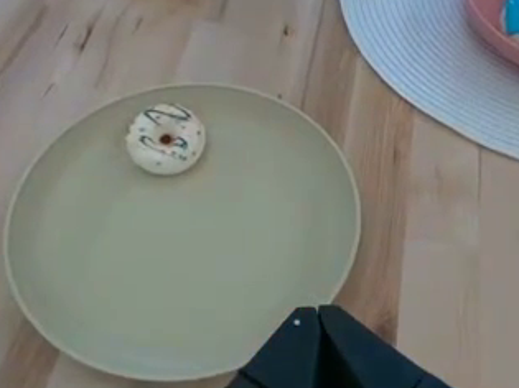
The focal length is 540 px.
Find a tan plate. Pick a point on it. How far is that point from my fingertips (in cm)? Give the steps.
Where the fingertips would meet: at (322, 333), depth ≈ 11.0 cm
Tan plate: at (234, 268), depth ≈ 30.1 cm
Forward = object depth − fingertip depth = 30.1 − 11.0 = 19.1 cm
Right of the fingertips ≈ -3.1 cm
Down from the fingertips ≈ -0.3 cm
Total distance = √(forward² + right² + down²) = √(19.1² + (-3.1)² + (-0.3)²) = 19.4 cm
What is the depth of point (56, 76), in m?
0.393
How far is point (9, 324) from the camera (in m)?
0.290
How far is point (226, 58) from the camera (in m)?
0.401
